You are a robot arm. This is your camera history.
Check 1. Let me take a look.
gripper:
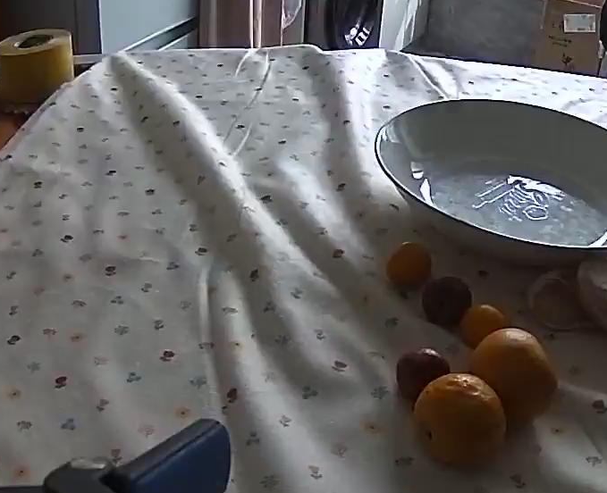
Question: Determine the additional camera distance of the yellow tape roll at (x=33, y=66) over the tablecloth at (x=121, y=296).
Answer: ~8.5 inches

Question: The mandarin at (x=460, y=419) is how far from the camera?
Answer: ~9.9 inches

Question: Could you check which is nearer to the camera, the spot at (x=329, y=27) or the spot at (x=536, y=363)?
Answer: the spot at (x=536, y=363)

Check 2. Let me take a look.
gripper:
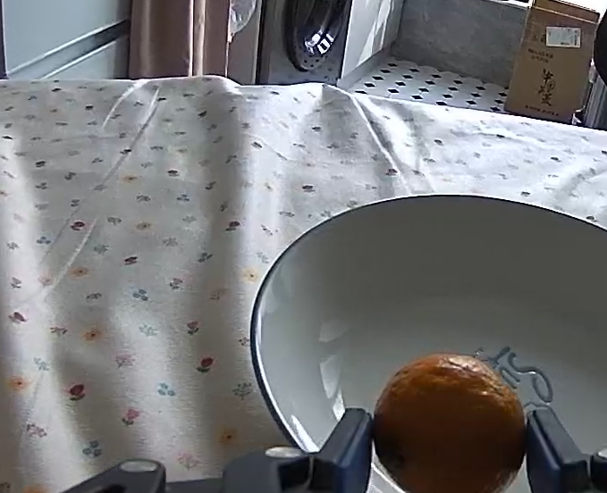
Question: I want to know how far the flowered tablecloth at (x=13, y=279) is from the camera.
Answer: ~11.1 inches

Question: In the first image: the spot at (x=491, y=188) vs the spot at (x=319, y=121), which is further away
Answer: the spot at (x=319, y=121)

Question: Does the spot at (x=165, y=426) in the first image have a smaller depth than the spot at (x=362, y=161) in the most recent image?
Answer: yes

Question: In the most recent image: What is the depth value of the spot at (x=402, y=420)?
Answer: ~5.1 inches

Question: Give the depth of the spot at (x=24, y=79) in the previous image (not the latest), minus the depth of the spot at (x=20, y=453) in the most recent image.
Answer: 14.5 inches

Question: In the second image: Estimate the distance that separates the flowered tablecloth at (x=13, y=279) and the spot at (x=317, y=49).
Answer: ~69.5 inches

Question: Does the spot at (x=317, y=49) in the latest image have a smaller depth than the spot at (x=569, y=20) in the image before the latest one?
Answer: yes

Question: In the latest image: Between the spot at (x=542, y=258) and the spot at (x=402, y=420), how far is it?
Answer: ~7.8 inches

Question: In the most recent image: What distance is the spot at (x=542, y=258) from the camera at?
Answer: ~11.9 inches

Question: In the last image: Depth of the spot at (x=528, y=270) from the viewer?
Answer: ~11.8 inches

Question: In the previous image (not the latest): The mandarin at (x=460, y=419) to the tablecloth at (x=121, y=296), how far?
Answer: ~7.8 inches

